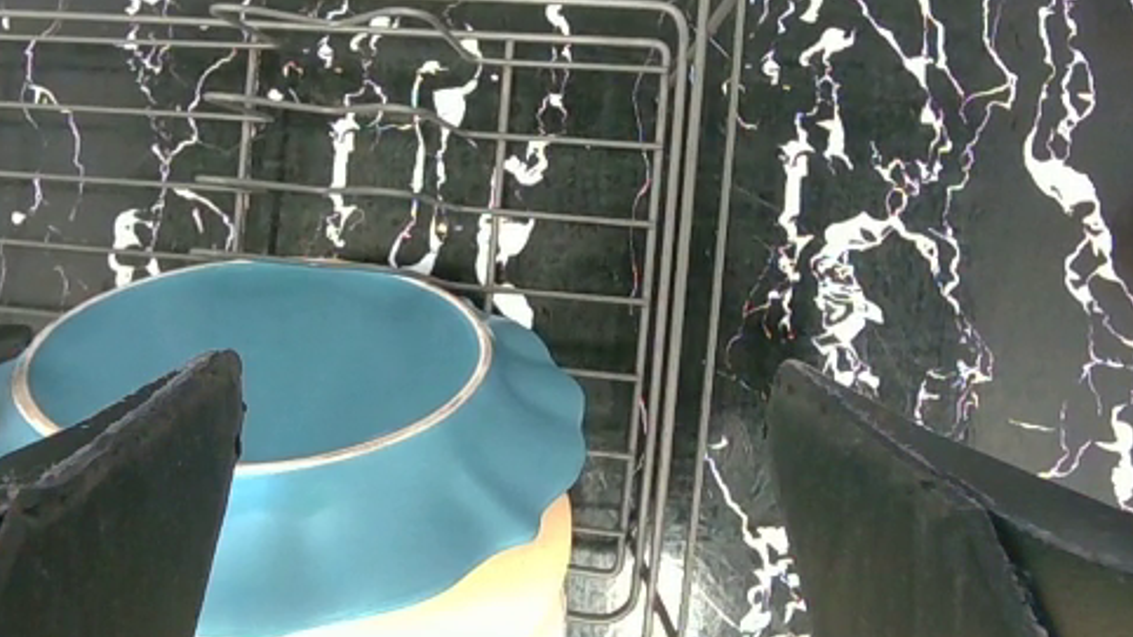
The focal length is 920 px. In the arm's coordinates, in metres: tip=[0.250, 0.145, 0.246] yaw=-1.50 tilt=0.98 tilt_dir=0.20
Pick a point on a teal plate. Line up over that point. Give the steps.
Teal plate: pixel (414, 440)
Where the gripper would land: (609, 365)
Error right in the image: about -0.040 m
Error up in the image: about -0.018 m
Image right, in the arm's axes = (cos(yaw), sin(yaw)) = (cos(-1.50), sin(-1.50)) = (0.071, -0.997)
Image up, in the arm's axes = (-sin(yaw), cos(yaw)) = (0.997, 0.071)
Move = error right * image right + error up * image up = -0.040 * (0.071, -0.997) + (-0.018) * (0.997, 0.071) = (-0.021, 0.039) m
Goal = tip + move = (0.250, 0.145) + (-0.021, 0.039) = (0.229, 0.184) m
Length of the move = sqrt((-0.021)^2 + 0.039^2) = 0.044 m
Lined up to begin with (within 0.02 m)? 0.044 >= 0.02, so no
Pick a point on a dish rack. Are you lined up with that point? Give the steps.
Dish rack: pixel (106, 90)
Where the gripper would land: (609, 365)
Error right in the image: about -0.228 m
Error up in the image: about 0.125 m
Image right, in the arm's axes = (cos(yaw), sin(yaw)) = (cos(-1.50), sin(-1.50)) = (0.071, -0.997)
Image up, in the arm's axes = (-sin(yaw), cos(yaw)) = (0.997, 0.071)
Move = error right * image right + error up * image up = -0.228 * (0.071, -0.997) + 0.125 * (0.997, 0.071) = (0.108, 0.236) m
Goal = tip + move = (0.250, 0.145) + (0.108, 0.236) = (0.358, 0.381) m
Length of the move = sqrt(0.108^2 + 0.236^2) = 0.260 m
Lined up (within 0.02 m)? 0.260 >= 0.02, so no
